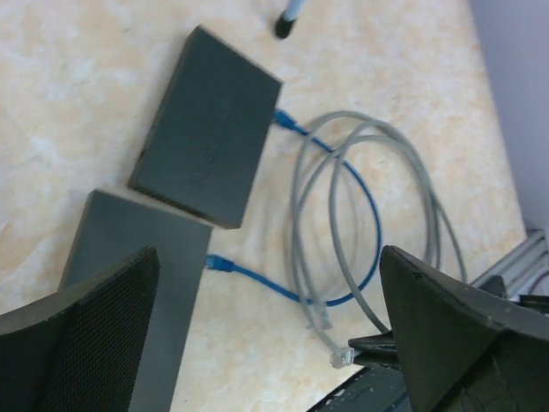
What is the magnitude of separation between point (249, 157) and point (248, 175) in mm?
17

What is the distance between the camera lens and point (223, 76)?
34.9 centimetres

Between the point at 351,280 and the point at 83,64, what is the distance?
0.33m

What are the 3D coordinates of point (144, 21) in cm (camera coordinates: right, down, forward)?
(-11.6, -16.4, 33.6)

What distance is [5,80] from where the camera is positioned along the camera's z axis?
0.27 meters

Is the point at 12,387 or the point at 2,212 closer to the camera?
the point at 12,387

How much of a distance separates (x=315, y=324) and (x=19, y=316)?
35.5 centimetres

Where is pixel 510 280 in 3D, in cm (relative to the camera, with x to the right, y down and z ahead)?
(41.2, 13.1, 66.3)

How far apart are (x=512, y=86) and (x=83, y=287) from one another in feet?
2.77

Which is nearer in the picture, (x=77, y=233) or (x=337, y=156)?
(x=77, y=233)

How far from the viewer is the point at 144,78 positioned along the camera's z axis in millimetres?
331

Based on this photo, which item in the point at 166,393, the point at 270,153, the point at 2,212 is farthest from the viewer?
the point at 270,153

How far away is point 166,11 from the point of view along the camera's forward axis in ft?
1.15

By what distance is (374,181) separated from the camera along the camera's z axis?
49.1 centimetres

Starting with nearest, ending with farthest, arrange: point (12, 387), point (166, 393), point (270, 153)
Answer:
point (12, 387) → point (166, 393) → point (270, 153)

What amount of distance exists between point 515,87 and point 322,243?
1.869 feet

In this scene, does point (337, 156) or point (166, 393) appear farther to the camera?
point (337, 156)

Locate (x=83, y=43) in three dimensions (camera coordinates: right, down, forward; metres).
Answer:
(-0.155, -0.132, 0.305)

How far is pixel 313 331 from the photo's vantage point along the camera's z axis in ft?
1.34

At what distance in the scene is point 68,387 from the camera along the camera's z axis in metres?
0.08

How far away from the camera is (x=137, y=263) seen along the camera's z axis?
12.4cm

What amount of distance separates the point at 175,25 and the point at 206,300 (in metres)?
0.26

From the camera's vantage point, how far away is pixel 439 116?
0.60 meters
